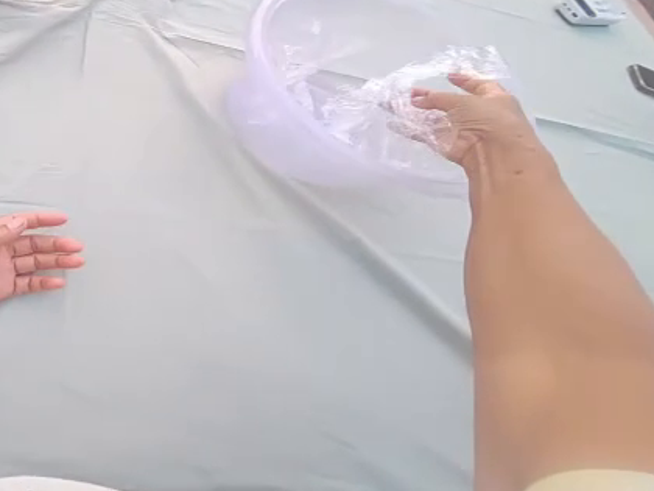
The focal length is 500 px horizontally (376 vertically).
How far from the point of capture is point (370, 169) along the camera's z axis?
0.66 m

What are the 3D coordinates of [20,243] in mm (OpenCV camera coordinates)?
(-225, 8, 357)

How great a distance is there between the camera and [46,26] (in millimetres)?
441

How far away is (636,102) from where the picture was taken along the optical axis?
1.27m

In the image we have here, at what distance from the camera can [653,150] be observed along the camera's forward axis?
1.21 m

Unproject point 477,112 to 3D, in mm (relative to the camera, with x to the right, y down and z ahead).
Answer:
(117, -151, 522)

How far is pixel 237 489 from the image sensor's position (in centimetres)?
45.9

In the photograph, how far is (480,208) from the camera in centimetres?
48.5

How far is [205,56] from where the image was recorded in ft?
1.94

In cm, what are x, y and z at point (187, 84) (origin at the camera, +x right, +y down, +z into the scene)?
(-13.5, -23.7, 55.4)

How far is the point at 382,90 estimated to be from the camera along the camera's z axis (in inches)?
22.89

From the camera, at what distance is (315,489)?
0.51 metres
